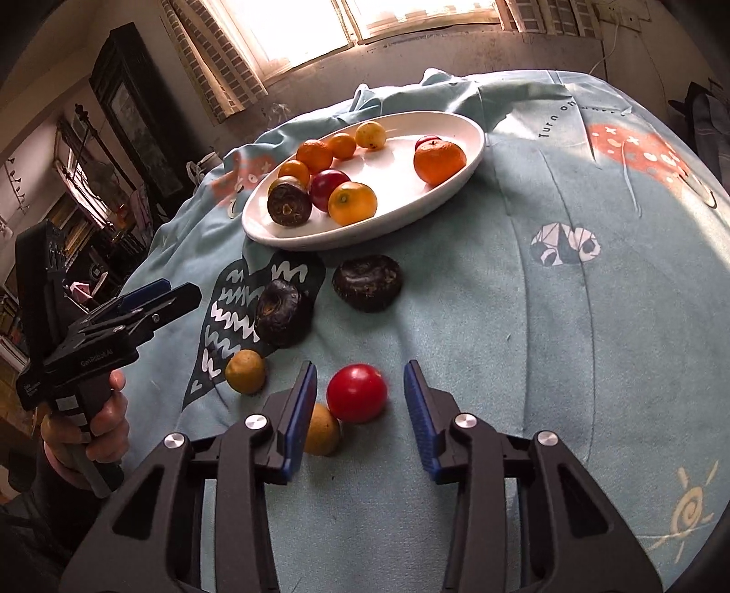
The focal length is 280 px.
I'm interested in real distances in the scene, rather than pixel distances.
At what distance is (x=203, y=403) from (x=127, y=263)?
380.4 cm

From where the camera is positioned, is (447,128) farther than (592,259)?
Yes

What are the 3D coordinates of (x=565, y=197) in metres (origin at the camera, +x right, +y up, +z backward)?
(0.144, 0.071, -0.150)

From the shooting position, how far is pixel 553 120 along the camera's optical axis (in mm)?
216

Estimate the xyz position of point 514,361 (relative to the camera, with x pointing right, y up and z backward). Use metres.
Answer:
(0.072, -0.030, -0.116)

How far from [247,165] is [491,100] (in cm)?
37.3

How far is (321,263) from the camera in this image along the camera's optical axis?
0.704 feet

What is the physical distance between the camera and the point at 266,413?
83 mm

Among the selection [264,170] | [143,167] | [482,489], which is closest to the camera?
[482,489]

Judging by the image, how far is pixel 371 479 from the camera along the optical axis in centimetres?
11.2

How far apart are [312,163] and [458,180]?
0.194 m

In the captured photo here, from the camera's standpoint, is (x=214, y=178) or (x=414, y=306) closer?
(x=414, y=306)

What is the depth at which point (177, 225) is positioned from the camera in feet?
1.268

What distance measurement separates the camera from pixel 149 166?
50.27 inches

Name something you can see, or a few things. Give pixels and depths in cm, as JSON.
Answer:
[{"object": "white plate", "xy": [465, 132], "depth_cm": 23.3}, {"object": "red fruit", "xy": [357, 392], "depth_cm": 12.2}]

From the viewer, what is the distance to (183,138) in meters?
1.173

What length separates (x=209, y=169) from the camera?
91.0 centimetres

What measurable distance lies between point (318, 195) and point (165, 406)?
235 mm
